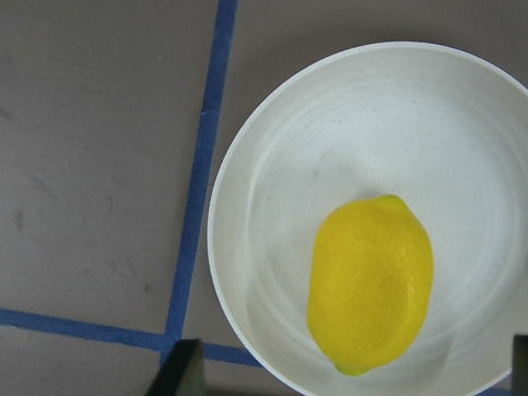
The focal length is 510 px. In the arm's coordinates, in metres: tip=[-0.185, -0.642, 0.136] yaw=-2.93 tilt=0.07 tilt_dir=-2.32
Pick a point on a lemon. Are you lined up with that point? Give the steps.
Lemon: at (372, 275)
Going straight down, the gripper lands at: (331, 273)
Error right in the image ~ 0.019 m
Error up in the image ~ 0.001 m
Image right, in the arm's axes = (cos(yaw), sin(yaw)) = (cos(-2.93), sin(-2.93)) = (-0.978, -0.210)
Image up, in the arm's axes = (-sin(yaw), cos(yaw)) = (0.210, -0.978)
Move = error right * image right + error up * image up = 0.019 * (-0.978, -0.210) + 0.001 * (0.210, -0.978) = (-0.018, -0.005) m
Goal = tip + move = (-0.185, -0.642) + (-0.018, -0.005) = (-0.203, -0.647) m
Length of the move = sqrt((-0.018)**2 + (-0.005)**2) = 0.019 m
Lined up (within 0.02 m)? 0.019 < 0.02, so yes
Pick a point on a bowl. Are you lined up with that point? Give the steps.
Bowl: at (425, 124)
Going straight down, the gripper lands at: (331, 273)
Error right in the image ~ 0.056 m
Error up in the image ~ 0.071 m
Image right, in the arm's axes = (cos(yaw), sin(yaw)) = (cos(-2.93), sin(-2.93)) = (-0.978, -0.210)
Image up, in the arm's axes = (-sin(yaw), cos(yaw)) = (0.210, -0.978)
Move = error right * image right + error up * image up = 0.056 * (-0.978, -0.210) + 0.071 * (0.210, -0.978) = (-0.040, -0.081) m
Goal = tip + move = (-0.185, -0.642) + (-0.040, -0.081) = (-0.225, -0.723) m
Length of the move = sqrt((-0.040)**2 + (-0.081)**2) = 0.090 m
Lined up (within 0.02 m)? 0.090 >= 0.02, so no
